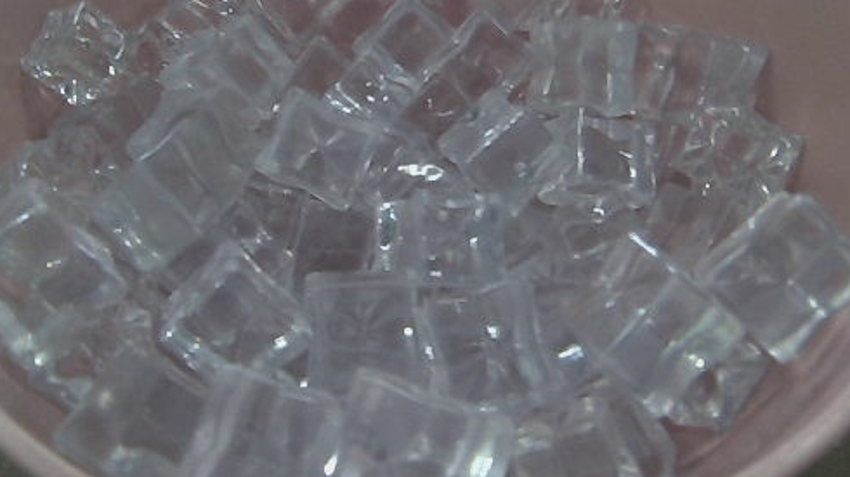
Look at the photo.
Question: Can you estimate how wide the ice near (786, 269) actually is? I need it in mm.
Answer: ~24 mm.

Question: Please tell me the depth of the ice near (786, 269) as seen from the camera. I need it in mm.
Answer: ~146 mm.

